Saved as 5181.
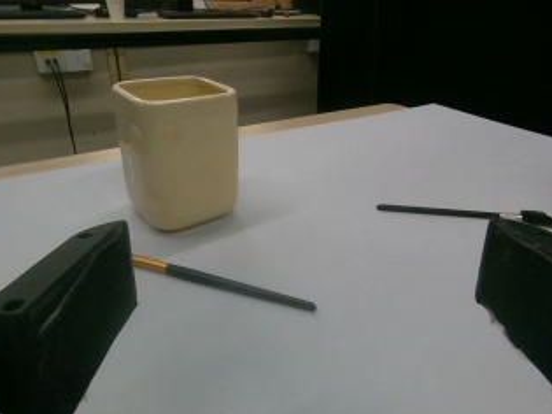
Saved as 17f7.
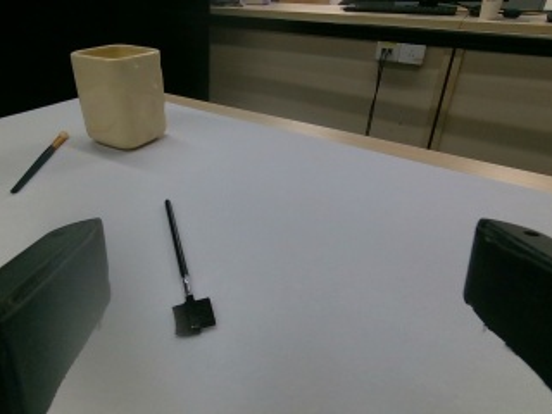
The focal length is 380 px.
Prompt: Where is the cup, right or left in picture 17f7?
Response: left

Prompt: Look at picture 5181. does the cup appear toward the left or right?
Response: left

